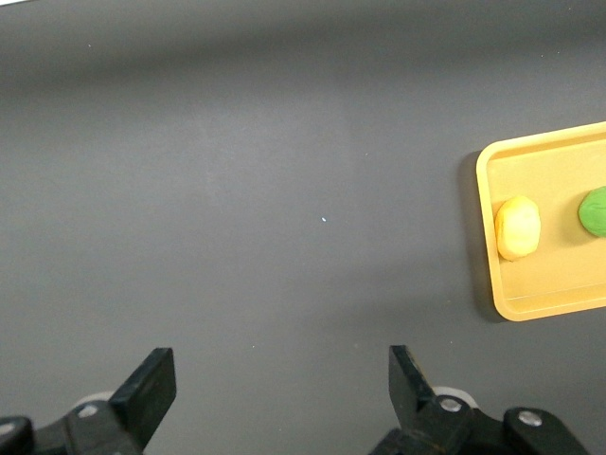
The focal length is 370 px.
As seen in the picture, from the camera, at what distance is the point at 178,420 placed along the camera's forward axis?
579 mm

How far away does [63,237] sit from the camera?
557 mm

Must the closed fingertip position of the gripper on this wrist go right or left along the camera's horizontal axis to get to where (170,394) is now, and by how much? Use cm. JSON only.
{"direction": "left", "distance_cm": 4.5}

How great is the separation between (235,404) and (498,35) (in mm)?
681

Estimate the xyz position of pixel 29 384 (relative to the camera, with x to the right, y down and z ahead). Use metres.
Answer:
(-0.438, 0.242, 0.577)

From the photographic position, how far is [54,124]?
0.544m

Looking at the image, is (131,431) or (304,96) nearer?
(131,431)

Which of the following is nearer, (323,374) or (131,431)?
(131,431)

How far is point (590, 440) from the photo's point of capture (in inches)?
22.58

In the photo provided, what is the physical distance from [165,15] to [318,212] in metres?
0.364

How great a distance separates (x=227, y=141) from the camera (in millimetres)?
543

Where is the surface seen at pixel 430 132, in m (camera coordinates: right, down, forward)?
(0.183, -0.146, 0.538)

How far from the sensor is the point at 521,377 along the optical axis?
1.860ft

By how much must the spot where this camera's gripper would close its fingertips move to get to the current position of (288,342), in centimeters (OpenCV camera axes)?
(-1.7, 10.9, 40.3)

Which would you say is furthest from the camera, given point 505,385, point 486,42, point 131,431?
point 505,385

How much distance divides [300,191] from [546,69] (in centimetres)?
40.0

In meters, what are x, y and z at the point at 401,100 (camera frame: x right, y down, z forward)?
(0.140, -0.192, 0.535)

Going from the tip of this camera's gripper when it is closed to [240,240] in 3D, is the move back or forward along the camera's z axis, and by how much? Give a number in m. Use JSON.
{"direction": "forward", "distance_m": 0.390}

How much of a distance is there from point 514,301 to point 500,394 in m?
0.152

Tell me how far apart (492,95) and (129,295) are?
0.623 m

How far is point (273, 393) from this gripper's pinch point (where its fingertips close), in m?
0.454

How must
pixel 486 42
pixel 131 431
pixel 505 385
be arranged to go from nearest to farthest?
1. pixel 131 431
2. pixel 486 42
3. pixel 505 385

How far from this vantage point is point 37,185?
55.1cm

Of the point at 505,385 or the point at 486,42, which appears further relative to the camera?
the point at 505,385

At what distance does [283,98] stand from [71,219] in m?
0.370

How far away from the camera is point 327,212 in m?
0.550

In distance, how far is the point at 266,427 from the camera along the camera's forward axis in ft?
1.898
